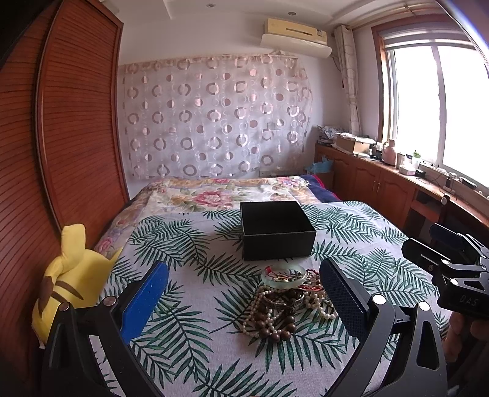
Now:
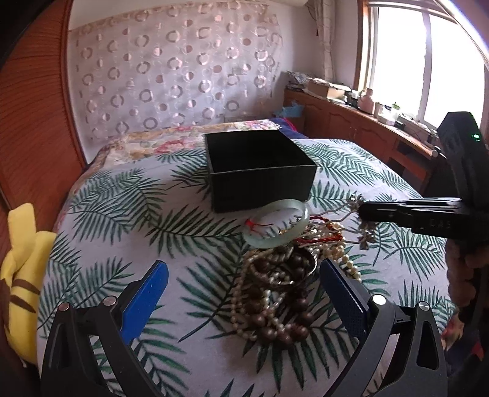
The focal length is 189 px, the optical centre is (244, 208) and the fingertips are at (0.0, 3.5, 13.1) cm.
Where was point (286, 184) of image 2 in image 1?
[293, 244]
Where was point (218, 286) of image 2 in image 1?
[240, 304]
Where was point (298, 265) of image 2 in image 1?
[292, 296]
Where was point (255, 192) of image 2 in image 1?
[272, 249]
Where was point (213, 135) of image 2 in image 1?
[246, 203]
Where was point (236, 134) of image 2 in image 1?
[263, 204]
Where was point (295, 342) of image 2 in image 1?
[282, 341]
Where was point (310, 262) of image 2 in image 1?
[300, 295]
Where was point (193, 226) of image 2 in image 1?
[228, 267]
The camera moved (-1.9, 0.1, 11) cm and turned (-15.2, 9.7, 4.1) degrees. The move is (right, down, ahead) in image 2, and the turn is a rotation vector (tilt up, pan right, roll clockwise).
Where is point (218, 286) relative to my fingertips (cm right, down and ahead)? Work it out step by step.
Match in image 1: (240, 304)
Lens distortion: too large to triangulate
Depth ≈ 15.8 cm
Right of the camera ≈ -2.3 cm
Down from the camera ≈ 7.1 cm
From the fingertips = (right, down, depth) - fingertips = (-2.3, 7.1, 15.8) - (0.0, 3.5, 13.1) = (-2.3, 3.6, 2.7) cm
If I closed now, would that point be between the fingertips? no
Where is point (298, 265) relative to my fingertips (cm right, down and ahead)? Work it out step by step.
Match in image 1: (292, 296)
Lens distortion: too large to triangulate
Depth ≈ 16.5 cm
Right of the camera ≈ 5.0 cm
Down from the camera ≈ 5.4 cm
From the fingertips = (right, down, depth) - fingertips = (5.0, 5.4, 16.5) - (0.0, 3.5, 13.1) = (5.0, 1.9, 3.4) cm
If I closed now, would that point be between the fingertips? no
